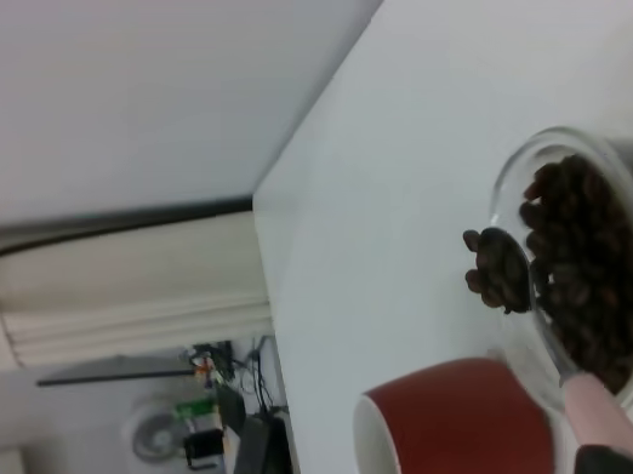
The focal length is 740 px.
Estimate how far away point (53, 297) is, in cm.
95.3
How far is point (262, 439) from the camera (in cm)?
150.8
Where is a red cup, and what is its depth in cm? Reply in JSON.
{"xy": [456, 457], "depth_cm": 36.4}
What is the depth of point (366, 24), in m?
0.54
